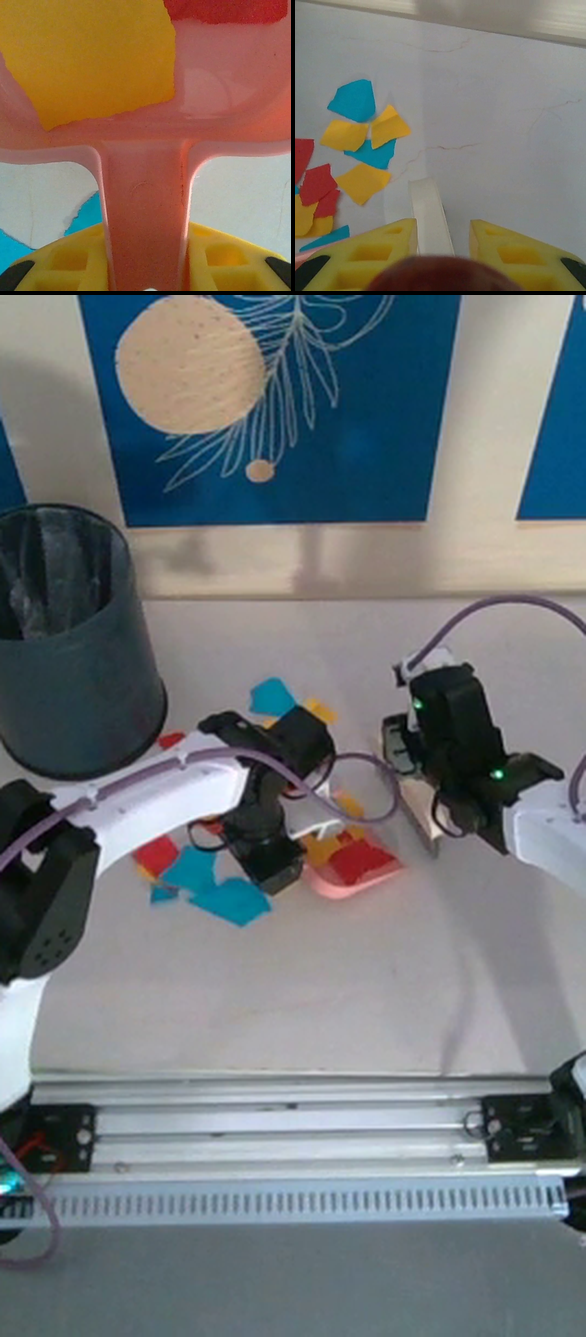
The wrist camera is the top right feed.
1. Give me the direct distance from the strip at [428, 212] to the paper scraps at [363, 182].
Roughly 13.4 centimetres in a straight line.
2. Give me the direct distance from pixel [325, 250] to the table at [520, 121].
Roughly 28.9 centimetres in a straight line.
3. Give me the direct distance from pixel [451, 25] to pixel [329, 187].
Roughly 32.5 centimetres in a straight line.
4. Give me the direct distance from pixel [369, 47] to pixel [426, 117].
Roughly 16.4 centimetres in a straight line.
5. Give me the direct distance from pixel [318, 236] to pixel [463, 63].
Roughly 29.6 centimetres in a straight line.
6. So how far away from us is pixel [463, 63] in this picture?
That's 36.3 centimetres.
